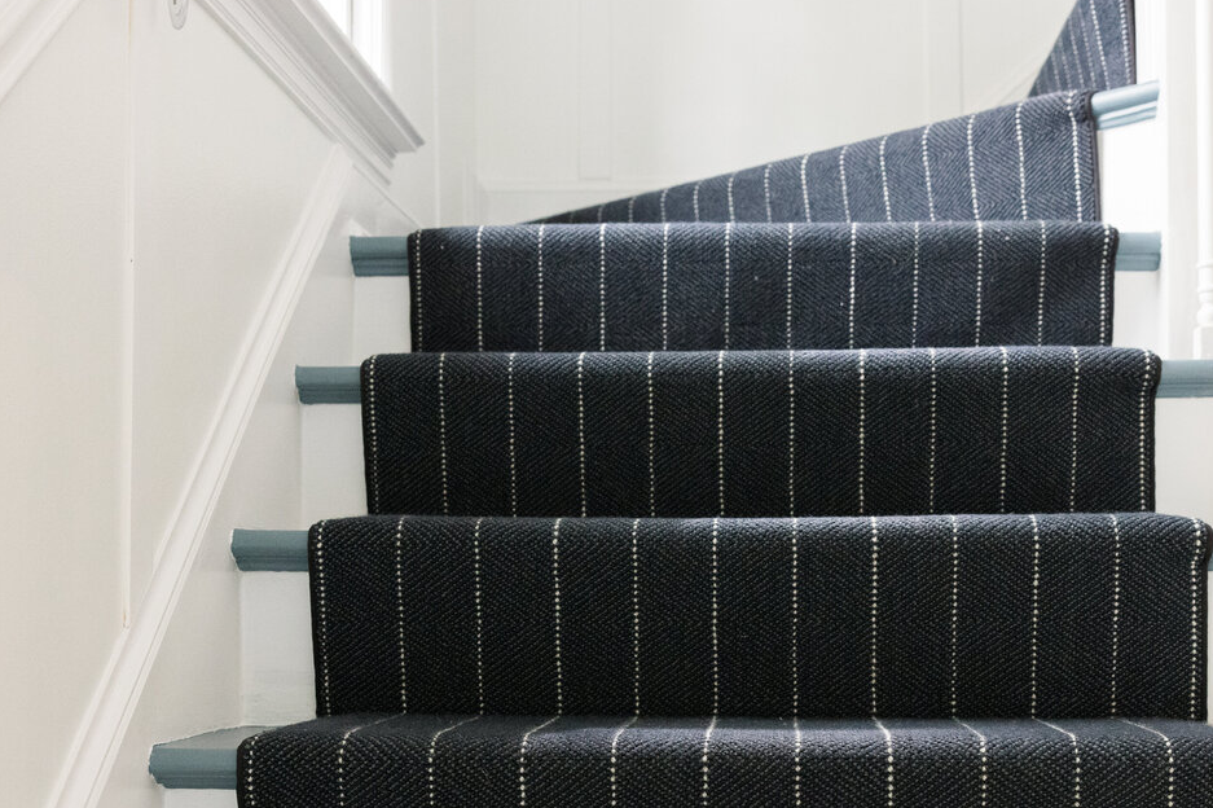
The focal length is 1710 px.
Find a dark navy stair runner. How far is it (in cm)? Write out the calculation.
Location: (763, 613)
Edge pixels: (315, 613), (1203, 618)
Size in the image = sqrt((1203 - 315)**2 + (618 - 613)**2) = 888 px
Real size ~ 66.3 cm
Depth = focal length * real size / size in the image = 1710 * 66.3 / 888 = 127.7 cm
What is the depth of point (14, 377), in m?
1.020
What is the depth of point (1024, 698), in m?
1.262
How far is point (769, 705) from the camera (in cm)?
128.1
